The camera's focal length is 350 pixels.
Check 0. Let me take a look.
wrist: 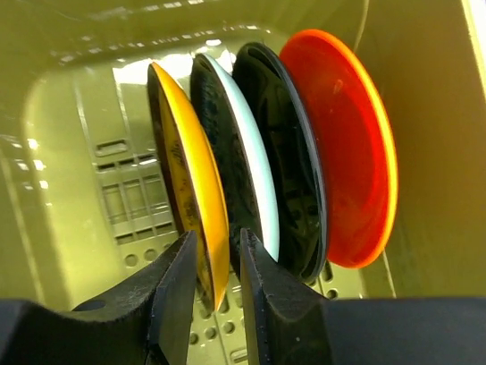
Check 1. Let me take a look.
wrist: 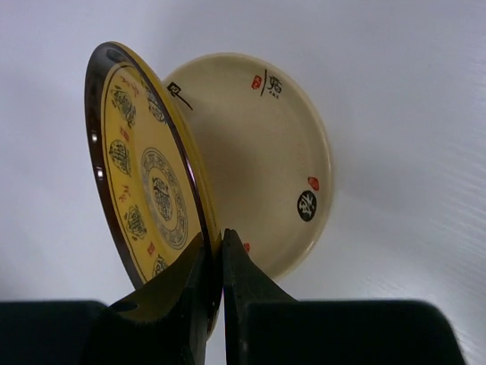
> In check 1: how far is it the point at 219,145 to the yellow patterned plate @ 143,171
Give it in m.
0.056
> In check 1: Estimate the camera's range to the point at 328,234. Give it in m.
0.214
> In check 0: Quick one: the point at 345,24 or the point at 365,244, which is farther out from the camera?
point at 345,24
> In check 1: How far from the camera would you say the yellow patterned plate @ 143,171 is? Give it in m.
0.201
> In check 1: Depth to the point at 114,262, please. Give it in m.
0.314
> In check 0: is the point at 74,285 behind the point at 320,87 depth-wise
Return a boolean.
true
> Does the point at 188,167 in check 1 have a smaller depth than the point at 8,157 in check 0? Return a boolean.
true
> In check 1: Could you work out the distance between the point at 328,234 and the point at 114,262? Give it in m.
0.200
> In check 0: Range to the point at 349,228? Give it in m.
0.201
